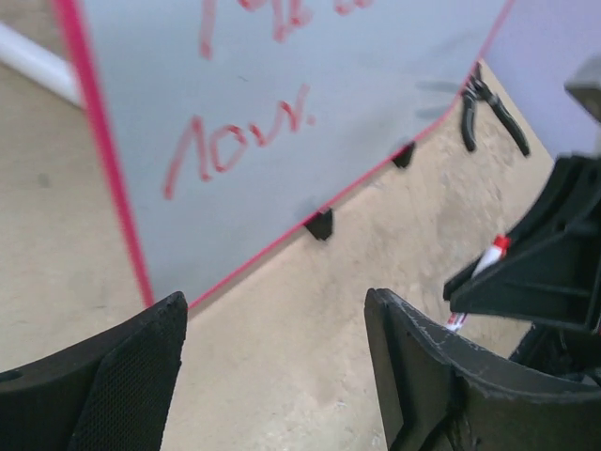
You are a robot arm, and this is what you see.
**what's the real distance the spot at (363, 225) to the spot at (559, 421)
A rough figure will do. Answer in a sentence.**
Taking depth into account, the spot at (363, 225) and the spot at (559, 421) are 369 mm apart.

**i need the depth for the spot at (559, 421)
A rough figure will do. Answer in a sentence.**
In camera coordinates, the spot at (559, 421) has a depth of 45 mm.

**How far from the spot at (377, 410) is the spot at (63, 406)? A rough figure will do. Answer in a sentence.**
The segment joining the spot at (63, 406) and the spot at (377, 410) has a length of 328 mm.

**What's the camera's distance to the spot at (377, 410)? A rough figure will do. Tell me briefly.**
The spot at (377, 410) is at a depth of 347 mm.

